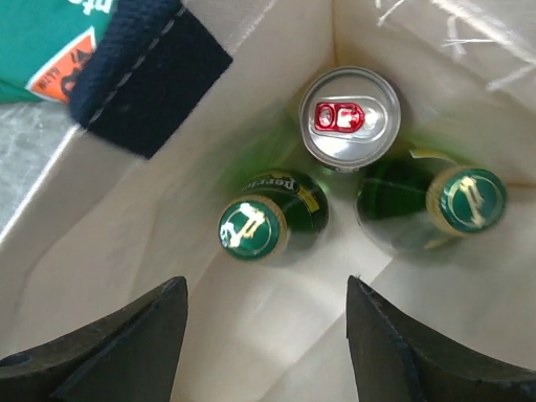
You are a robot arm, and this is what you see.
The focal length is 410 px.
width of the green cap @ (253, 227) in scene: 2.8 centimeters
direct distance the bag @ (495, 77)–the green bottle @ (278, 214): 9.0 centimeters
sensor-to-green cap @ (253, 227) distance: 16.5 centimeters
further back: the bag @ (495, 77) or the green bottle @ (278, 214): the green bottle
